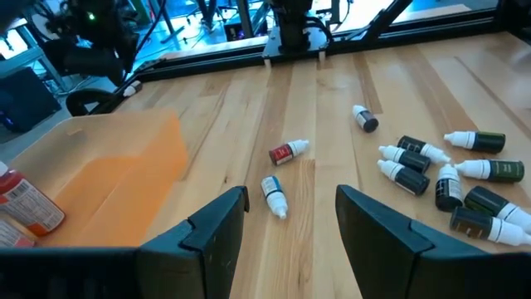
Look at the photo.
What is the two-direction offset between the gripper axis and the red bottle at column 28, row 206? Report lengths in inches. It's 10.2 inches left and 3.7 inches down in the gripper's frame.
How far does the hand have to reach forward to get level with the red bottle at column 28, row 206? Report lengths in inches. 5.7 inches ahead.
